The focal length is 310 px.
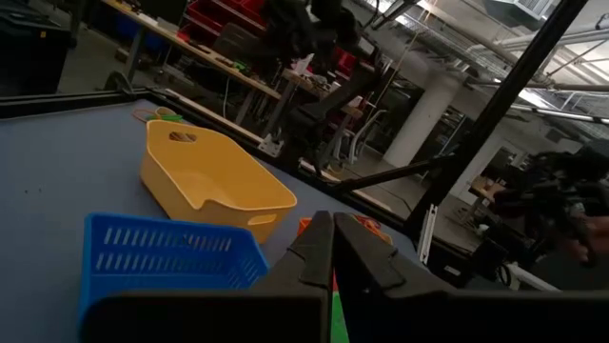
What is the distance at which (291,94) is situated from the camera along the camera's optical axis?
2.69m

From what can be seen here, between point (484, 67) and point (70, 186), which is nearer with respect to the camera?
point (70, 186)

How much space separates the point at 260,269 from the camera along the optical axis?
310 mm

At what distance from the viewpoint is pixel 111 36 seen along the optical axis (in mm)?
3588

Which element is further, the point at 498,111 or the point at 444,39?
the point at 444,39

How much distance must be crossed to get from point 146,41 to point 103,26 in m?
0.95

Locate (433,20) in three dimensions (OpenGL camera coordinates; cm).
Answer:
(179.3, 216.6, -430.8)

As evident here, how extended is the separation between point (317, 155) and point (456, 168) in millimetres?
343

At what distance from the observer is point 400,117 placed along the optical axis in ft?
14.51

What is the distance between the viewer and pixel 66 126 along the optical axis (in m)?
0.45

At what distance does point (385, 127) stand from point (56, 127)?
170.94 inches

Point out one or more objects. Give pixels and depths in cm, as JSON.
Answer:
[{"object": "yellow smooth-walled plastic basket", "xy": [214, 181], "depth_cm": 51.6}, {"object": "blue slotted plastic basket", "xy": [172, 259], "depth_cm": 30.6}, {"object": "grey-blue counter", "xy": [57, 162], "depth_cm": 37.3}]

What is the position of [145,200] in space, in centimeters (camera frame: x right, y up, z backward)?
(-20.8, -3.4, -39.4)

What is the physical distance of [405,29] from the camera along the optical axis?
4.42 metres

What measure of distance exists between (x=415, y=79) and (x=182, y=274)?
4.67 metres

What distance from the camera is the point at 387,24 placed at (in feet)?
14.61

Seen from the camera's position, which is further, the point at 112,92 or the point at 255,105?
the point at 255,105

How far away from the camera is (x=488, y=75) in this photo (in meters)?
4.35
